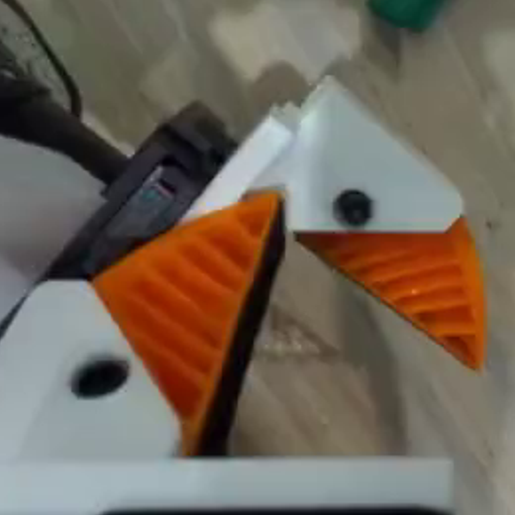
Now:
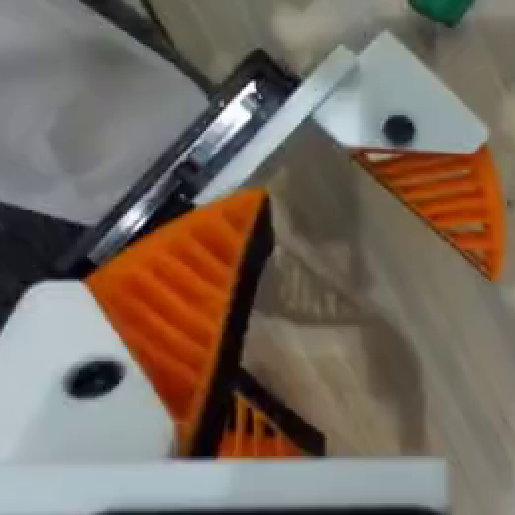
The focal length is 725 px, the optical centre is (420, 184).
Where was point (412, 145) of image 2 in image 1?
[371, 225]
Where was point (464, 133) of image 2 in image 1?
[435, 206]
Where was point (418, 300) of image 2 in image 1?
[391, 331]
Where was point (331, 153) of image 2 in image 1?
hidden
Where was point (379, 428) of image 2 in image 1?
hidden
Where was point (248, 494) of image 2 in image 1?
on the gripper
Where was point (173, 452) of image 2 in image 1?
on the gripper
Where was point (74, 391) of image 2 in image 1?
on the gripper
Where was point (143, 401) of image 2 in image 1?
on the gripper
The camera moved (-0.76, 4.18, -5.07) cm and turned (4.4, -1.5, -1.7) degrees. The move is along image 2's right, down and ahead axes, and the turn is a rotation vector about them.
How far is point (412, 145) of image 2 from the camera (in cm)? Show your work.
Same point in image 1: (371, 225)
Lens distortion: small
Corrected for the turn = (371, 225) rotated by (-4.4, 1.5, 1.7) degrees = (388, 280)
Disparity in y = 280 − 145 = 135 px
Pixels from centre = 280 − 184 = 96 px
Depth = (focal length × move down − pixels from centre × move ahead) / disparity = (725 × 4.18 − 96 × (-5.07)) / 135 = (3030.5 − (-486.72)) / 135 = 3517.22 / 135 = 26.1 cm
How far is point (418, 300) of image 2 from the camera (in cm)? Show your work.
Same point in image 1: (391, 331)
Lens distortion: small
Corrected for the turn = (391, 331) rotated by (-4.4, 1.5, 1.7) degrees = (404, 389)
Disparity in y = 389 − 300 = 89 px
Pixels from centre = 389 − 184 = 205 px
Depth = (focal length × move down − pixels from centre × move ahead) / disparity = (725 × 4.18 − 205 × (-5.07)) / 89 = (3030.5 − (-1039.35)) / 89 = 4069.85 / 89 = 45.7 cm
